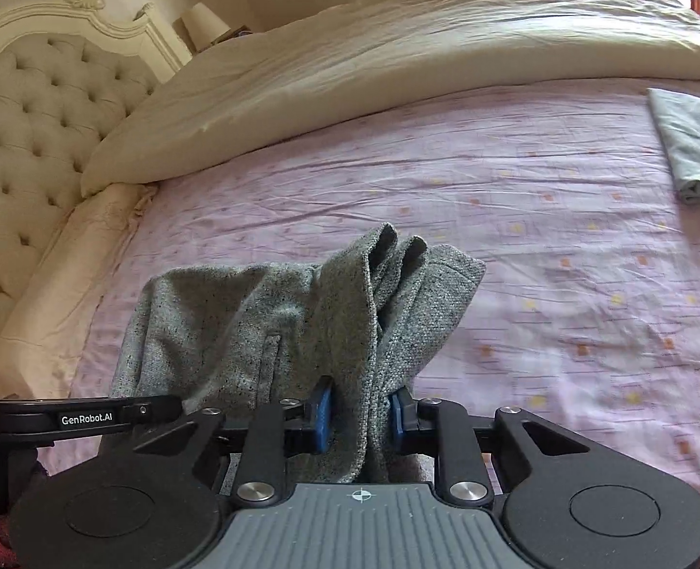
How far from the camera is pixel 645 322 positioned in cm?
22.4

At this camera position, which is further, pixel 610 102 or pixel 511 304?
pixel 610 102

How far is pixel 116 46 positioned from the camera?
975 millimetres

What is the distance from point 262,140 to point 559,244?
566mm

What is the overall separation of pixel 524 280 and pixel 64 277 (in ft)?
2.81

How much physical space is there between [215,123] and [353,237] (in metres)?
0.49

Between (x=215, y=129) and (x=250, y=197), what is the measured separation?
0.24 meters

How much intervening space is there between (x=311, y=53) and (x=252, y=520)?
0.94 metres

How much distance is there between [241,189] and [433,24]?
0.53 meters

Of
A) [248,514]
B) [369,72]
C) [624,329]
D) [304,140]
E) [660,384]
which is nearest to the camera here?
[248,514]

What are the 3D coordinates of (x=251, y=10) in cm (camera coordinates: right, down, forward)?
(-62.7, -172.7, 173.9)

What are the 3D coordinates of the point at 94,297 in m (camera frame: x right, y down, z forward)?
(-0.558, 0.021, 0.651)

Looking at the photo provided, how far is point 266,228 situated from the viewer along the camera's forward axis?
50.4 centimetres

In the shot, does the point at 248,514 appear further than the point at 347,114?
No

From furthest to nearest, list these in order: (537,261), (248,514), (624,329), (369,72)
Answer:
(369,72)
(537,261)
(624,329)
(248,514)

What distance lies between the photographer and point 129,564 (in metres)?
0.03

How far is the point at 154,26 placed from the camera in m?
1.13

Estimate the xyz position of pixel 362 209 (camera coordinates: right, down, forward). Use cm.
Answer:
(1.5, -9.2, 43.9)

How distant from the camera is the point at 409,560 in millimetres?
40

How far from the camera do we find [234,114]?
667 mm

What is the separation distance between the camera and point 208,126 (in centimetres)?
69.0

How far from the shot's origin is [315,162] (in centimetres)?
55.4

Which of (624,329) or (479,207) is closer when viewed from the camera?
(624,329)
